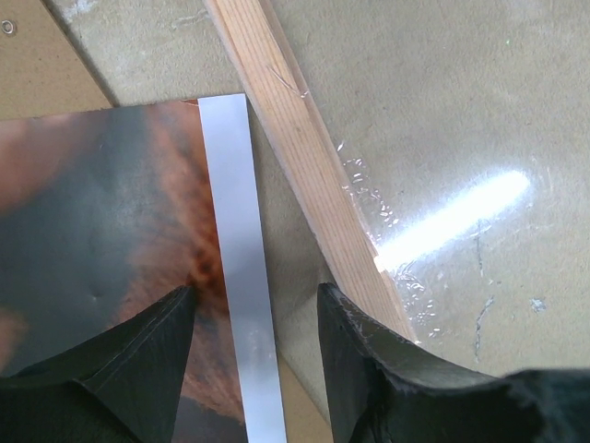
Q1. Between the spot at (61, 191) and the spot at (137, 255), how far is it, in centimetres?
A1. 3.5 centimetres

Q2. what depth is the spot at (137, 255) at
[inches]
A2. 5.7 inches

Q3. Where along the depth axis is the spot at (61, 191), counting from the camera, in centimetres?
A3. 13.7 centimetres

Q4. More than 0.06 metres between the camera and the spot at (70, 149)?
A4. yep

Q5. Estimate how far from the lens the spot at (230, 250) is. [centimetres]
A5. 14.6 centimetres

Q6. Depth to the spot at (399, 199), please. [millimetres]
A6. 152 millimetres

